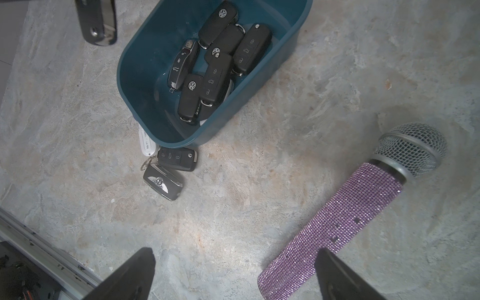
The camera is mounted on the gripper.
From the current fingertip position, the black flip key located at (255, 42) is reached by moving one inch to the right, five inches up and nine inches forward.
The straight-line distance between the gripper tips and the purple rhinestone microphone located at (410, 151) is seven inches.
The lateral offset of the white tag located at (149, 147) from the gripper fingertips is six inches to the left.
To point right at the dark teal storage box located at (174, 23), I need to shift four inches to the left and six inches up.
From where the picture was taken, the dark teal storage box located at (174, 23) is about ten inches away.
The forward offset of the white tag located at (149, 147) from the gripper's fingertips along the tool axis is eight inches.
